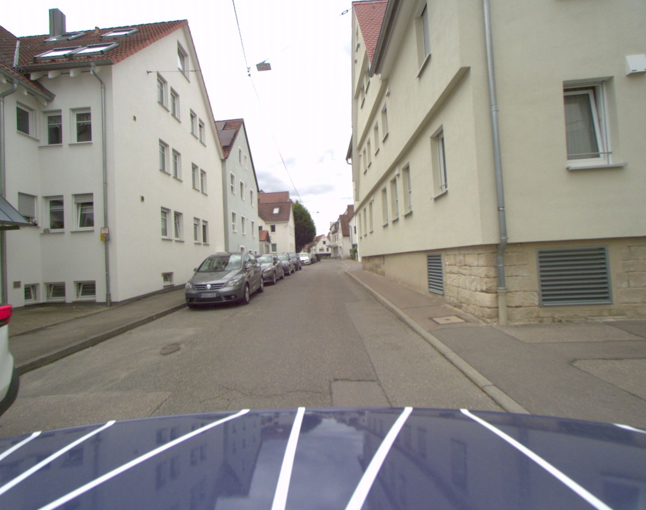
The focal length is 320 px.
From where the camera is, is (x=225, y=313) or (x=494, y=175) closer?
(x=494, y=175)

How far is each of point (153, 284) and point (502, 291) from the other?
10.9 meters

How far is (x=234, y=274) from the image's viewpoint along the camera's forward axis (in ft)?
30.1

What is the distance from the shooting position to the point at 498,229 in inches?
208

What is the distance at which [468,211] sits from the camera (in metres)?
5.74

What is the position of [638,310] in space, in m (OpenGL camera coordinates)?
(4.95, -0.88, -5.39)

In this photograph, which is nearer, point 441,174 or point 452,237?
point 452,237

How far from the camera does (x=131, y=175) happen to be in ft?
33.6

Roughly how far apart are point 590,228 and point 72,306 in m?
12.6

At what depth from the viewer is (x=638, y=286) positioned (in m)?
5.40

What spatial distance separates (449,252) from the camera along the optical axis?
6.65 metres

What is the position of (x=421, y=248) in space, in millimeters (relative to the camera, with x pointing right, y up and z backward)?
(2563, 171, -8603)

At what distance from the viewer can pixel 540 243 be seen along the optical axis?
528 centimetres

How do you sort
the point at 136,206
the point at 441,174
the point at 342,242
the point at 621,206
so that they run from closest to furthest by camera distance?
the point at 621,206, the point at 441,174, the point at 136,206, the point at 342,242

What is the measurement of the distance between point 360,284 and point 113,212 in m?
9.51

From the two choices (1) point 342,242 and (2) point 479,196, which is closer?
(2) point 479,196

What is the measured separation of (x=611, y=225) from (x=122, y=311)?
38.0ft

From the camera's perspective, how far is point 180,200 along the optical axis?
1383 centimetres

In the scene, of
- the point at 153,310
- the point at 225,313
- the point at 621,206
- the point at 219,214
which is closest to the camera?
the point at 621,206

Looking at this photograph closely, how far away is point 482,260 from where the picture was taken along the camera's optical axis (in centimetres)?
552

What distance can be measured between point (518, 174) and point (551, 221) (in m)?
0.90

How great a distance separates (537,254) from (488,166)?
1.60 metres

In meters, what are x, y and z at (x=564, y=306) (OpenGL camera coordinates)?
(3.91, -0.84, -5.47)
